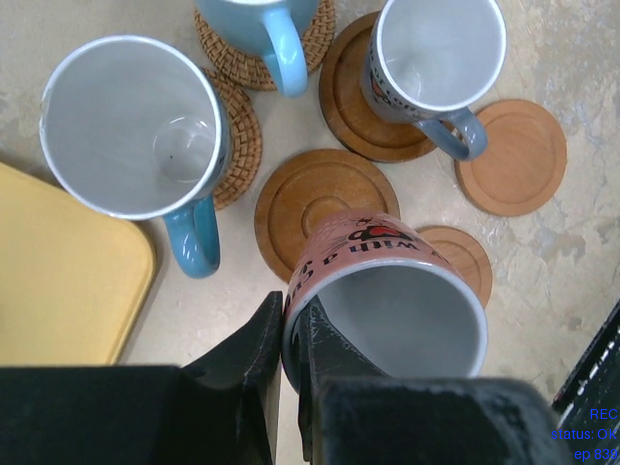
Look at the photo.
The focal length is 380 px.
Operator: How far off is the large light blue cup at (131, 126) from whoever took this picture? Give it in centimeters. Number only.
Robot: 22.8
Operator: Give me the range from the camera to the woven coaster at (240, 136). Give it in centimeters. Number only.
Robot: 27.5
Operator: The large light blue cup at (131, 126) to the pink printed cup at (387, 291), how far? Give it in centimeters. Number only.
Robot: 18.1
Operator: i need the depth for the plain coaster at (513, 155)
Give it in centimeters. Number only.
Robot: 29.1
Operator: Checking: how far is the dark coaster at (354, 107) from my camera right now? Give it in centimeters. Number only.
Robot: 27.6
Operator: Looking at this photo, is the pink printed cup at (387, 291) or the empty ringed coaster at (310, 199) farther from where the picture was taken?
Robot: empty ringed coaster
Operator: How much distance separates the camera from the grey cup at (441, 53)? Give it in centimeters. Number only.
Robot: 24.2
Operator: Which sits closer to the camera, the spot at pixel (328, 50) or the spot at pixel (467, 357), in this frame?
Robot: spot at pixel (467, 357)
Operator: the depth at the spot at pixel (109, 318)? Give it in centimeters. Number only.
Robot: 28.3
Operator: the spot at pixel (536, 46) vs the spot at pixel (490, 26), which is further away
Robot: spot at pixel (536, 46)
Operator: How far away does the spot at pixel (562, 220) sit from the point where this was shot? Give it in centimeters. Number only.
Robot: 30.6
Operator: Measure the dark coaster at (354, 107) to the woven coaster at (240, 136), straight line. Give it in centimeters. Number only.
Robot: 8.6
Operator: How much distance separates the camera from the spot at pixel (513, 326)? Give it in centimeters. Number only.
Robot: 31.2
